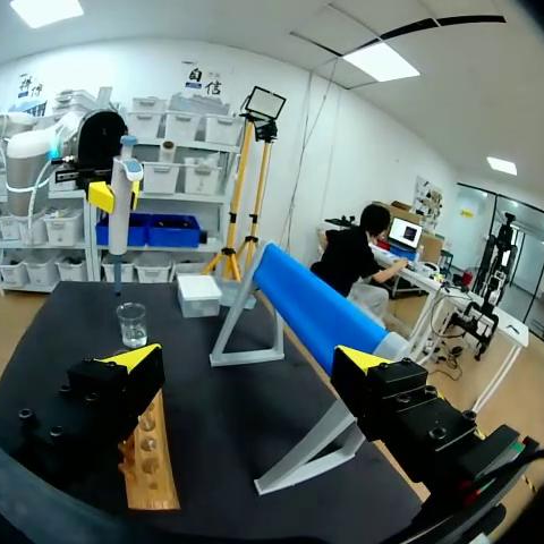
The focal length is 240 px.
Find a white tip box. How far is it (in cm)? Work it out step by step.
Position in the image: (201, 295)
Opposite edges: (178, 295), (222, 295)
Size in pixels = 222 − 178 = 44 px
Real size ≈ 11.6 cm
Distance = focal length × real size / size in pixels = 240 × 11.6 / 44 = 63.3 cm
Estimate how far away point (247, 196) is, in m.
2.418
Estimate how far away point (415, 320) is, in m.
2.332
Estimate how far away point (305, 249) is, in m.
2.934
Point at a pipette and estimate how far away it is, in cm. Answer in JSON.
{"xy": [121, 204], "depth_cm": 22.5}
